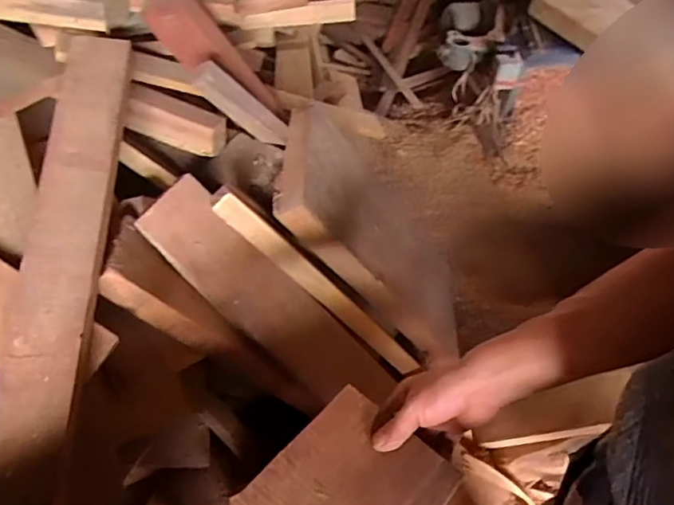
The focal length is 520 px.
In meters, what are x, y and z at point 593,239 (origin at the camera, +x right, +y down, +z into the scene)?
(0.774, -0.040, 1.648)

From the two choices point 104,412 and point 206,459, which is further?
point 206,459

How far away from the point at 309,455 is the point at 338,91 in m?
1.350

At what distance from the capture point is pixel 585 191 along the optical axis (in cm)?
165.5

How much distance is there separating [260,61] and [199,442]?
1153 mm

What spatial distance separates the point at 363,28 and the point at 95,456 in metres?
2.286

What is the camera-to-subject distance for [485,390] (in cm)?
50.5

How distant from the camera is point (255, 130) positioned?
104.9 cm

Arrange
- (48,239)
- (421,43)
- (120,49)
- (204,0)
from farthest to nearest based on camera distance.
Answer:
(421,43)
(204,0)
(120,49)
(48,239)

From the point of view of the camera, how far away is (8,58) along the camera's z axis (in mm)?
997

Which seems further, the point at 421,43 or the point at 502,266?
the point at 421,43

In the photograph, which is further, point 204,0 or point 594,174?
point 594,174

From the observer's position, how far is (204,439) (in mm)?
1182

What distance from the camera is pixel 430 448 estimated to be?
561 mm

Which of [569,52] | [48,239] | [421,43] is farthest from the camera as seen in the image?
[421,43]

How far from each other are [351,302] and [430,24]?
1.848 meters

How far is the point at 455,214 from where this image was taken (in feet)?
5.590

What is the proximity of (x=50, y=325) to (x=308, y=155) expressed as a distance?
557mm

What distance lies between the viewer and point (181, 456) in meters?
1.129

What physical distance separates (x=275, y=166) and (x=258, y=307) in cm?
29.5

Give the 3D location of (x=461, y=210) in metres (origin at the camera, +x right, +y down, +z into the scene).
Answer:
(0.396, -0.134, 1.712)

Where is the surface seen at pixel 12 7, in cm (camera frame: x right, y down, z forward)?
(-63.7, -48.2, 99.0)

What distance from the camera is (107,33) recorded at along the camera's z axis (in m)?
1.014
